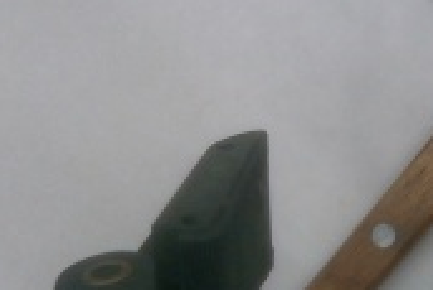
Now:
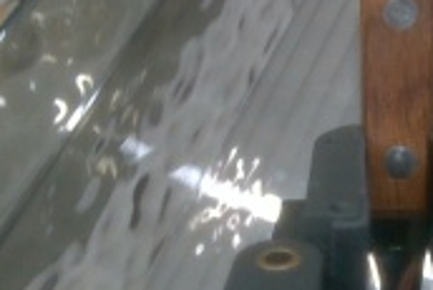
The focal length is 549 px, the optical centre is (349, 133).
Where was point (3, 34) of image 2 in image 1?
out of view
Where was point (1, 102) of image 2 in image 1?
out of view
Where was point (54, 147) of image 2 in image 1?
out of view
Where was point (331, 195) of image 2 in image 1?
on the gripper
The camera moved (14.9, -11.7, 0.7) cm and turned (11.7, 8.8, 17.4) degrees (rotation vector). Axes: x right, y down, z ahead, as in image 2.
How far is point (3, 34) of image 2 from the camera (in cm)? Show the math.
In image 1: out of view, so can't triangulate
Estimated depth ≈ 13.7 cm
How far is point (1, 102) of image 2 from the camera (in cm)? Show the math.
In image 1: out of view, so can't triangulate
Estimated depth ≈ 14.3 cm
